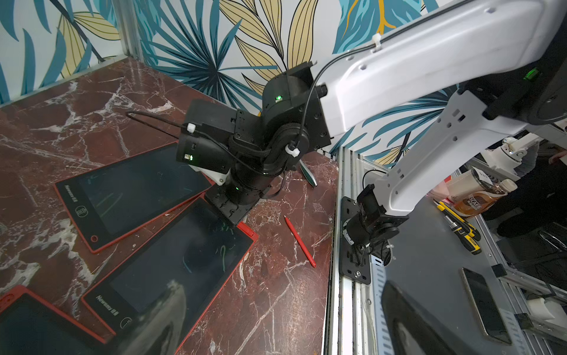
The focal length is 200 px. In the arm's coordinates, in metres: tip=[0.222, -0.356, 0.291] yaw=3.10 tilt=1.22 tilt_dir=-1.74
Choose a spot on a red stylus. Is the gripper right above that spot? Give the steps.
Red stylus: at (304, 248)
Going straight down, the gripper lands at: (219, 340)
Gap right in the image ≈ 0.145 m
Gap up in the image ≈ 0.148 m
Image right, in the arm's axes = (cos(yaw), sin(yaw)) = (cos(3.10), sin(3.10)) = (-0.999, 0.042)
Image up, in the arm's axes = (-sin(yaw), cos(yaw)) = (-0.042, -0.999)
Move = gap right * image right + gap up * image up = 0.145 * (-0.999, 0.042) + 0.148 * (-0.042, -0.999) = (-0.151, -0.142) m
Target = tip + move = (0.222, -0.356) + (-0.151, -0.142) = (0.071, -0.498) m
Length of the move = sqrt((-0.151)^2 + (-0.142)^2) = 0.207 m
Lined up (within 0.02 m)? 0.207 >= 0.02, so no
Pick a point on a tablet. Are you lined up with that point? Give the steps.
Tablet: at (113, 198)
Going straight down, the gripper lands at: (219, 340)
Gap right in the image ≈ -0.222 m
Gap up in the image ≈ 0.179 m
Image right, in the arm's axes = (cos(yaw), sin(yaw)) = (cos(3.10), sin(3.10)) = (-0.999, 0.042)
Image up, in the arm's axes = (-sin(yaw), cos(yaw)) = (-0.042, -0.999)
Move = gap right * image right + gap up * image up = -0.222 * (-0.999, 0.042) + 0.179 * (-0.042, -0.999) = (0.214, -0.188) m
Target = tip + move = (0.222, -0.356) + (0.214, -0.188) = (0.436, -0.544) m
Length of the move = sqrt(0.214^2 + (-0.188)^2) = 0.285 m
Lined up (within 0.02 m)? 0.285 >= 0.02, so no
